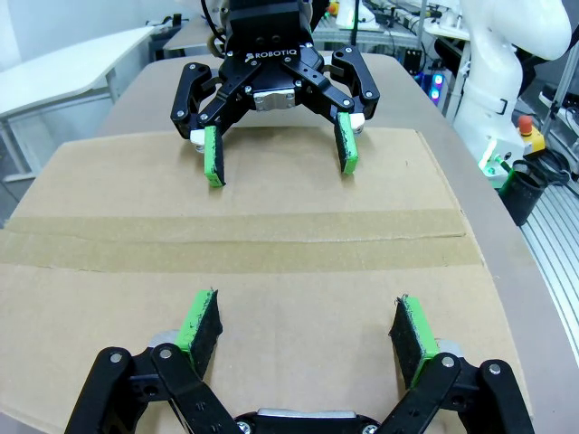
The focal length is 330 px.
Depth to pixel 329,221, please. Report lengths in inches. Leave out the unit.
7.8
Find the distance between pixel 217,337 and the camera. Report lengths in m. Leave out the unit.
0.143
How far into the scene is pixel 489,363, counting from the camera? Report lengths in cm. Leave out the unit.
8.5
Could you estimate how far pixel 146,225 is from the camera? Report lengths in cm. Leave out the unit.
19.7
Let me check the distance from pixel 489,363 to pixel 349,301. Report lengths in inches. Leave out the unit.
3.3
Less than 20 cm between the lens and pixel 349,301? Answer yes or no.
yes
